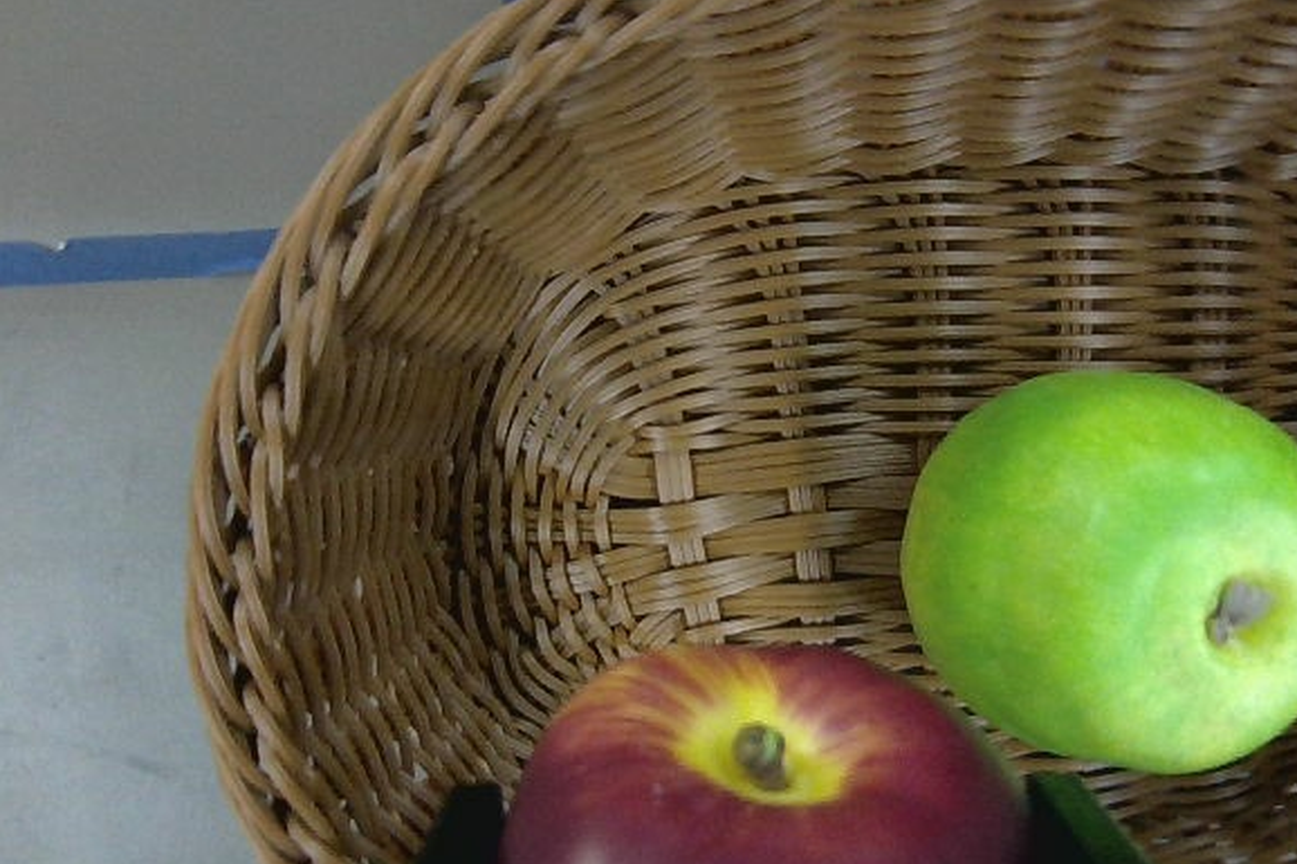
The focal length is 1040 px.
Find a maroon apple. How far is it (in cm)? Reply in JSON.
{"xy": [757, 844], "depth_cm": 12.2}
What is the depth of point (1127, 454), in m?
0.186
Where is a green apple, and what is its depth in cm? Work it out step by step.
Position in the image: (1127, 568)
Edge pixels: (1081, 759), (1176, 380)
Apparent span = sqrt((1176 - 1081)^2 + (759 - 380)^2) = 391 px
Physical span: about 7.4 cm
Depth = focal length * physical span / apparent span = 1040 * 7.4 / 391 = 19.7 cm
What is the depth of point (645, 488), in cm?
24.5
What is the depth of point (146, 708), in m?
0.252
